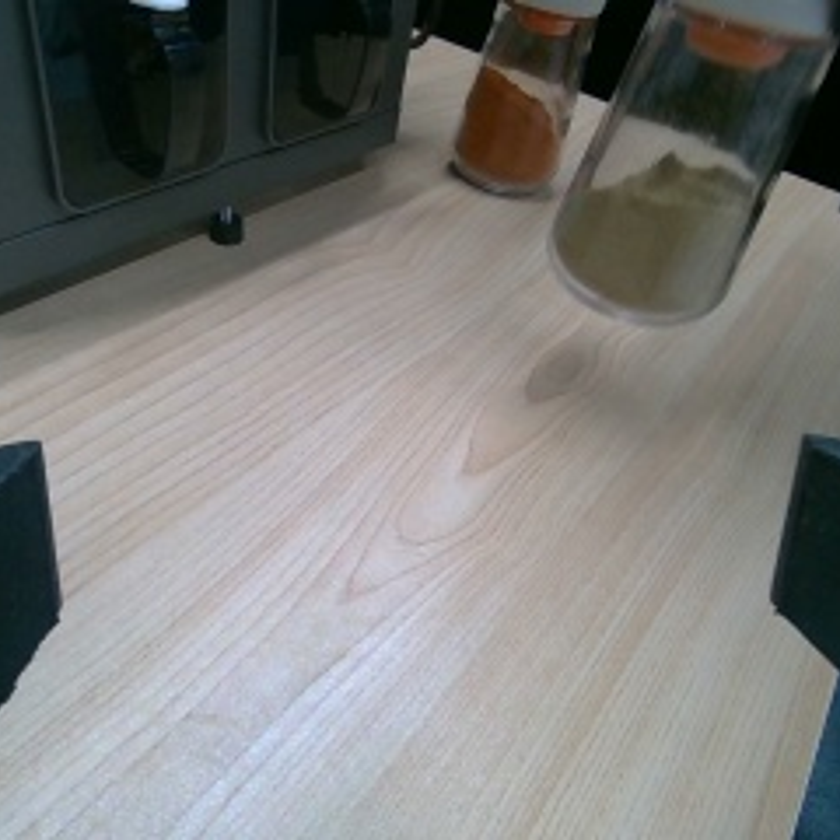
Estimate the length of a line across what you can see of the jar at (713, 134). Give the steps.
Real size ≈ 6.7 cm
Edges: (620, 78), (779, 173)
Size in the image = √((779 − 620)² + (173 − 78)²) = 185 px
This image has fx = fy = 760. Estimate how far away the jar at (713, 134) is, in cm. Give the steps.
Depth = focal length × real size ÷ size in the image = 760 × 6.7 ÷ 185 = 27.5 cm
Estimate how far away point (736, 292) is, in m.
0.448
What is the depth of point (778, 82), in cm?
24.7
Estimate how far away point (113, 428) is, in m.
0.296
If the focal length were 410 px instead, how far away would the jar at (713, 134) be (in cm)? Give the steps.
Depth = focal length × real size ÷ size in the image = 410 × 6.7 ÷ 185 = 14.8 cm
